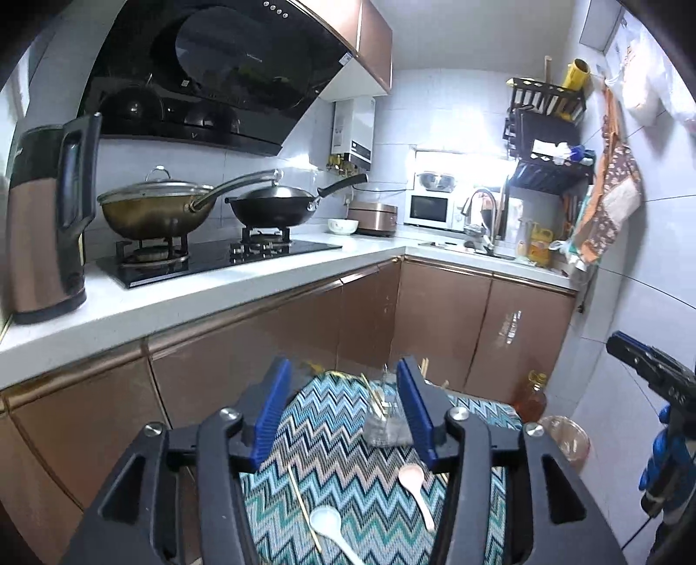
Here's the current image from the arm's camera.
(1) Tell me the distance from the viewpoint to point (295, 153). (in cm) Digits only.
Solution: 126.8
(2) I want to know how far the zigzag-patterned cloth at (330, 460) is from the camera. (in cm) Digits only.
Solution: 46.5
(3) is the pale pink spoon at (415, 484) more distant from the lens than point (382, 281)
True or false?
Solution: false
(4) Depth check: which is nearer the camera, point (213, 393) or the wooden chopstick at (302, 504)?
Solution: wooden chopstick at (302, 504)
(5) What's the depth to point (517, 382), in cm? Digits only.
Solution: 110.8
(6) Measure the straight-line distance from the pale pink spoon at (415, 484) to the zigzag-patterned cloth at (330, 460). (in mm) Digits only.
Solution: 177
